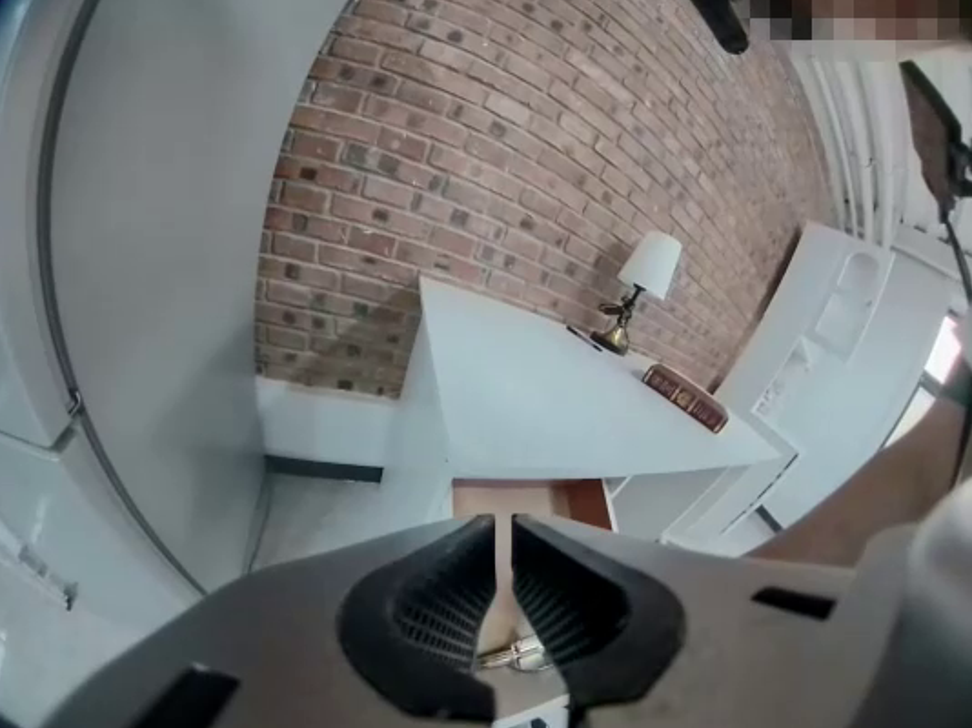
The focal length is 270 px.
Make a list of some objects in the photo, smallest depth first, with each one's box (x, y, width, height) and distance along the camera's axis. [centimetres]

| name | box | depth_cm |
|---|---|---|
| white shelf | [420, 278, 354, 202] | 31.8 |
| white table lamp | [592, 231, 91, 124] | 68.6 |

